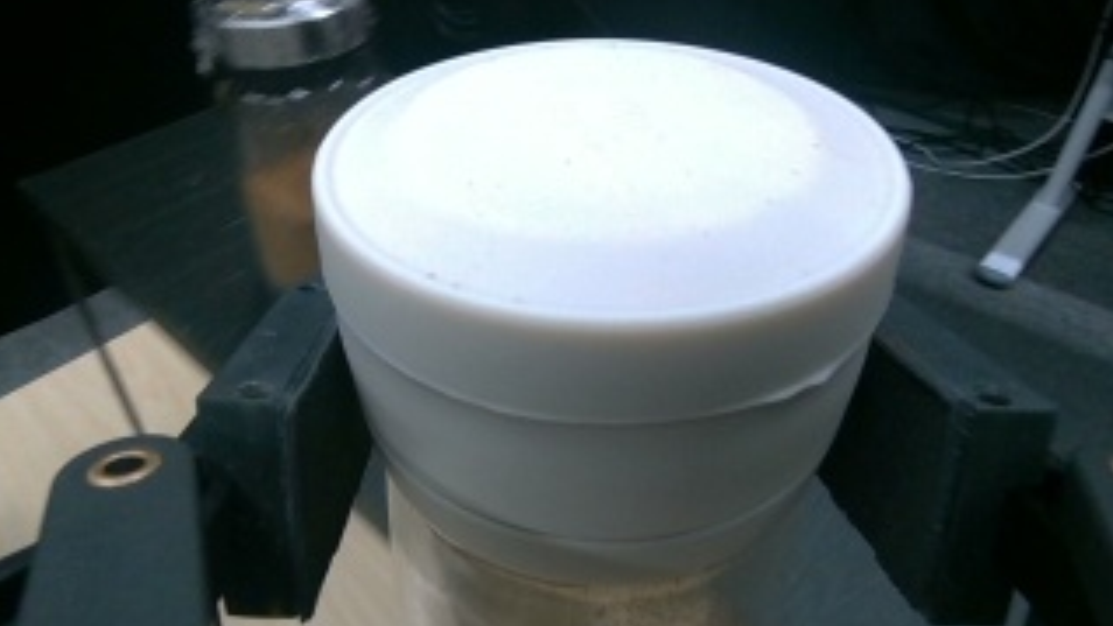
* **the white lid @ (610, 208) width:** 5.0 centimetres
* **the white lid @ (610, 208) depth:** 6.7 centimetres
